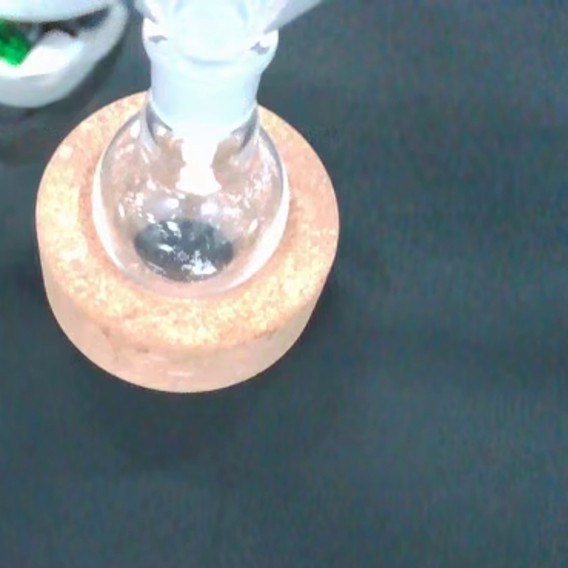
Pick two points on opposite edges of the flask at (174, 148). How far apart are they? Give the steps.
True size ≈ 4.0 cm
Edges: (108, 148), (274, 148)
Size in pixels = 274 − 108 = 166 px
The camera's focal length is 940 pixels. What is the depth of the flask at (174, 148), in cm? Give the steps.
Depth = focal length × true size ÷ size in pixels = 940 × 4.0 ÷ 166 = 22.7 cm
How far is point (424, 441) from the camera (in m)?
0.248
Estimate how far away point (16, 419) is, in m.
0.246
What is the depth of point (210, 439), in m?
0.246
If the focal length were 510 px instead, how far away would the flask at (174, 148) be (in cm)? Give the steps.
Depth = focal length × true size ÷ size in pixels = 510 × 4.0 ÷ 166 = 12.3 cm
